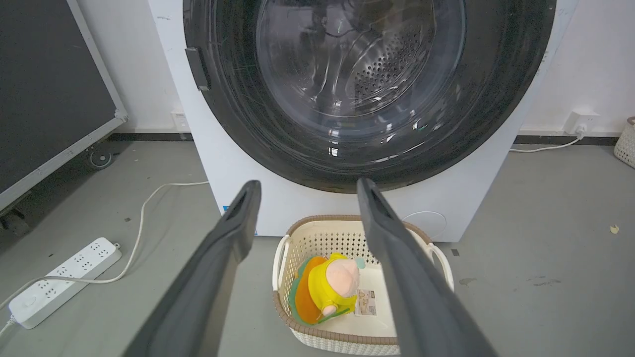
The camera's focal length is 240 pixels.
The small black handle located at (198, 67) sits 0.348m from the camera.
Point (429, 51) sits 0.379m from the camera.
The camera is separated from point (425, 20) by 0.350m.
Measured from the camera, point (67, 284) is 0.562m away.
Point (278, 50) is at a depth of 0.387m.
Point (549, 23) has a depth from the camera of 0.276m.
